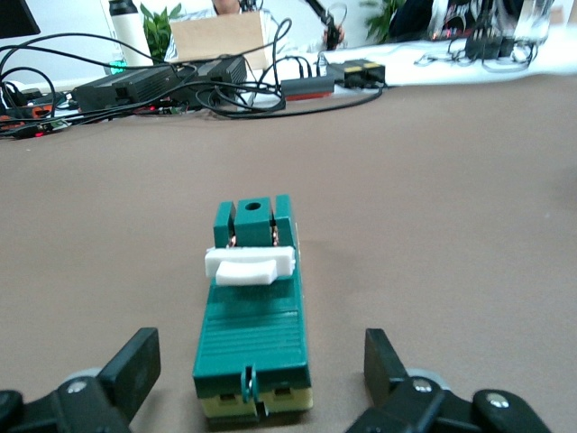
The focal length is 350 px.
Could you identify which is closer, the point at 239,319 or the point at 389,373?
the point at 389,373

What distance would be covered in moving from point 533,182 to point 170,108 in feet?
1.797

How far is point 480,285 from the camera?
190mm

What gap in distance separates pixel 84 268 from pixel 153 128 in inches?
13.78

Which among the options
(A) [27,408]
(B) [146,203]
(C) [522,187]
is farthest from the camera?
(B) [146,203]

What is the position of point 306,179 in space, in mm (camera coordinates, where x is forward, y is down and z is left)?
(329, -39, -15)

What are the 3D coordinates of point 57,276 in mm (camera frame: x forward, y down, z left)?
(239, 39, 162)

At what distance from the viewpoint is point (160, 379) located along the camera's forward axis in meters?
0.162

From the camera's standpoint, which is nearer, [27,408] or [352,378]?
[27,408]

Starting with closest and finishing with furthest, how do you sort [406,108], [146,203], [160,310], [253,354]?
[253,354] → [160,310] → [146,203] → [406,108]

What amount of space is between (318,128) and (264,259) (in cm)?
33.4

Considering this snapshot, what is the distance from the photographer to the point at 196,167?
384 mm

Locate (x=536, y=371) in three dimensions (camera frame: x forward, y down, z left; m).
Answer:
(0.145, 0.063, -0.103)

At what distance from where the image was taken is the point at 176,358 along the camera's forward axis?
0.171 metres

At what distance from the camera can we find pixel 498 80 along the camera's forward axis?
1.857ft

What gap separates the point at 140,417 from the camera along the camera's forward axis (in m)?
0.147

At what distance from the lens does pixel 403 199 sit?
0.277 meters

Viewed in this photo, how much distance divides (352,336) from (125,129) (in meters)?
0.527

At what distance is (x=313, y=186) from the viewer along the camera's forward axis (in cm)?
31.4

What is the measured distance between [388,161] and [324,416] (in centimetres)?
25.7

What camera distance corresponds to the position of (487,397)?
99 millimetres

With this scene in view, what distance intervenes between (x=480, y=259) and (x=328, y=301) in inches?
3.78

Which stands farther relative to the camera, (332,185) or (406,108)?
(406,108)
